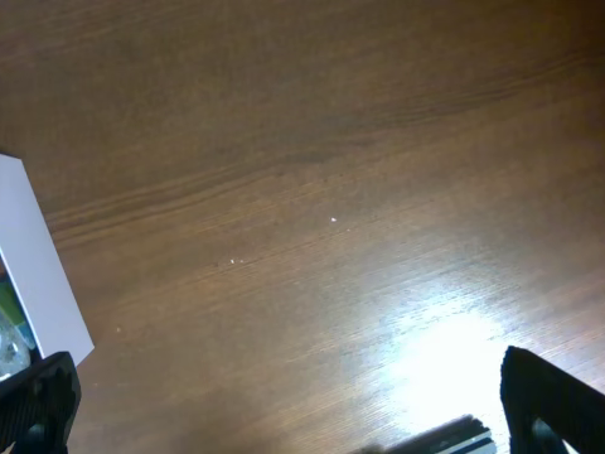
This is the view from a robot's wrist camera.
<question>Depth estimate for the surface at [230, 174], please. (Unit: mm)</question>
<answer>395 millimetres</answer>
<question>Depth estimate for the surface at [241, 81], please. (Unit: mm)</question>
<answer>395 millimetres</answer>
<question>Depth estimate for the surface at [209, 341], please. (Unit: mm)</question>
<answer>397 millimetres</answer>
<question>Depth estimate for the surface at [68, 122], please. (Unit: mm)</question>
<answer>366 millimetres</answer>
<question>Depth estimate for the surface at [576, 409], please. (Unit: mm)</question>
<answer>75 millimetres</answer>
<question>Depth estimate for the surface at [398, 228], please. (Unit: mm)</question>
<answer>430 millimetres</answer>
